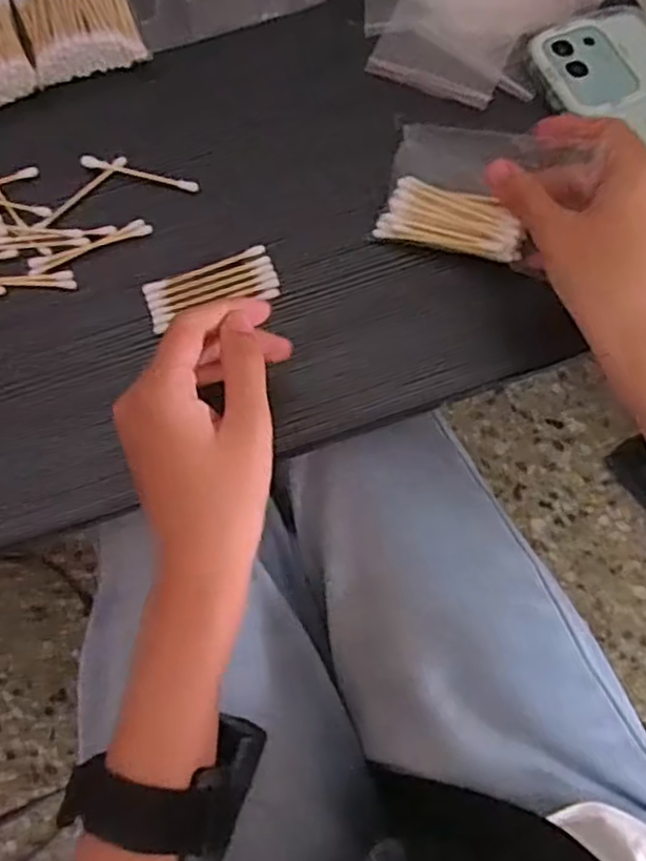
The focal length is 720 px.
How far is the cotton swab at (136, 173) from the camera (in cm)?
41.7
